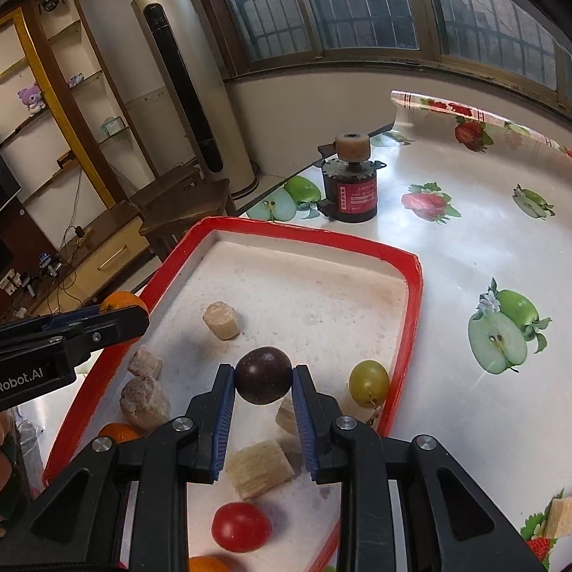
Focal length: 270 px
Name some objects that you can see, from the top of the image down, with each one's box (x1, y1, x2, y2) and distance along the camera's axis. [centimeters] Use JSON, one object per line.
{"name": "brown wooden chair", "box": [131, 165, 235, 260], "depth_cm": 106.9}
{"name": "wooden cabinet", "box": [31, 203, 149, 315], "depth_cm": 144.4}
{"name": "white red-rimmed tray", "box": [44, 218, 422, 572], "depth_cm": 20.3}
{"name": "beige cut chunk", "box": [203, 301, 240, 341], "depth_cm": 19.6}
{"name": "beige cut chunk", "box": [128, 346, 162, 379], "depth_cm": 18.3}
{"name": "green grape", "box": [348, 360, 390, 407], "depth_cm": 14.2}
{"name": "beige cut chunk", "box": [120, 375, 170, 430], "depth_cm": 15.9}
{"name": "beige cut chunk", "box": [275, 393, 297, 435], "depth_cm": 14.1}
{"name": "beige cut chunk", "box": [225, 440, 294, 500], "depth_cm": 12.3}
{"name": "red cherry tomato", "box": [212, 502, 272, 553], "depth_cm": 10.2}

